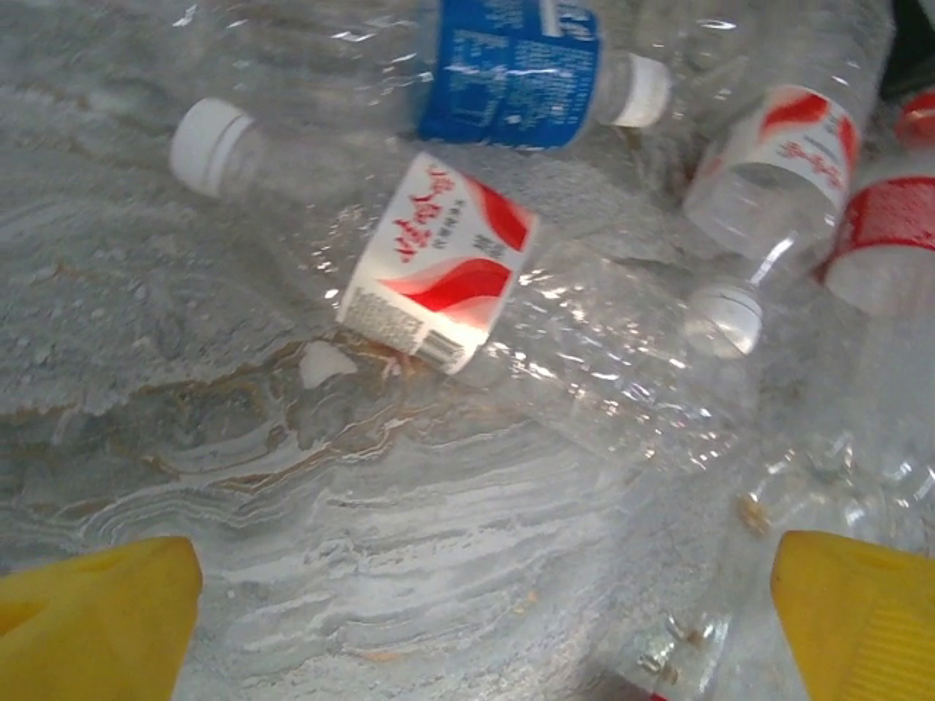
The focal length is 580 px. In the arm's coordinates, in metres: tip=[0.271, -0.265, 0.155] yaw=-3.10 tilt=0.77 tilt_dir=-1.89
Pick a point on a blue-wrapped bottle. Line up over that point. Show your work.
Blue-wrapped bottle: at (512, 66)
Going straight down, the gripper lands at: (367, 531)
Gap right in the image ≈ 0.038 m
Gap up in the image ≈ 0.171 m
Image right, in the arm's axes = (cos(yaw), sin(yaw)) = (cos(-3.10), sin(-3.10)) = (-0.999, -0.042)
Image up, in the arm's axes = (-sin(yaw), cos(yaw)) = (0.042, -0.999)
Move = gap right × image right + gap up × image up = 0.038 × (-0.999, -0.042) + 0.171 × (0.042, -0.999) = (-0.031, -0.172) m
Target = tip + move = (0.271, -0.265) + (-0.031, -0.172) = (0.240, -0.437) m
Length of the move = √((-0.031)² + (-0.172)²) = 0.175 m
Lined up to begin with (within 0.02 m)? 0.175 ≥ 0.02, so no
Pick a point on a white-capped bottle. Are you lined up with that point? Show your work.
White-capped bottle: at (439, 263)
Going straight down, the gripper lands at: (367, 531)
Gap right in the image ≈ 0.011 m
Gap up in the image ≈ 0.085 m
Image right, in the arm's axes = (cos(yaw), sin(yaw)) = (cos(-3.10), sin(-3.10)) = (-0.999, -0.042)
Image up, in the arm's axes = (-sin(yaw), cos(yaw)) = (0.042, -0.999)
Move = gap right × image right + gap up × image up = 0.011 × (-0.999, -0.042) + 0.085 × (0.042, -0.999) = (-0.007, -0.085) m
Target = tip + move = (0.271, -0.265) + (-0.007, -0.085) = (0.264, -0.350) m
Length of the move = √((-0.007)² + (-0.085)²) = 0.085 m
Lined up (within 0.02 m)? 0.085 ≥ 0.02, so no
